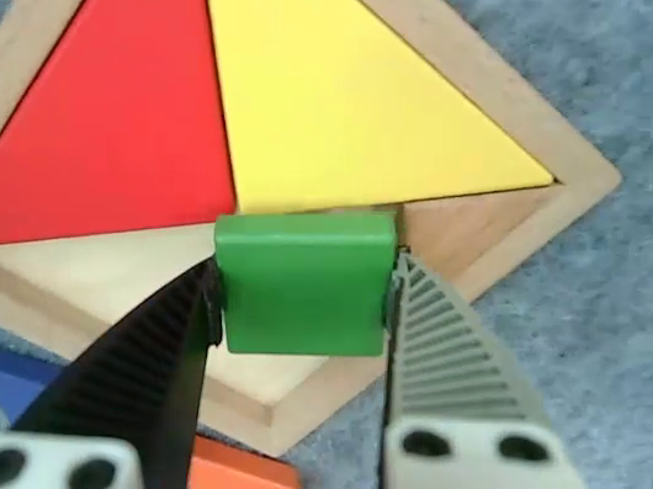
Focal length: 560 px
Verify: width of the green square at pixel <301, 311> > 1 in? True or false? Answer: true
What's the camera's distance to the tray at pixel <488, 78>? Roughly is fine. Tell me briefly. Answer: From the viewpoint of this photo, the tray at pixel <488, 78> is 4 in away.
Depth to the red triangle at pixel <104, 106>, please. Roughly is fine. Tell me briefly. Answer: The red triangle at pixel <104, 106> lies at roughly 4 in from the camera.
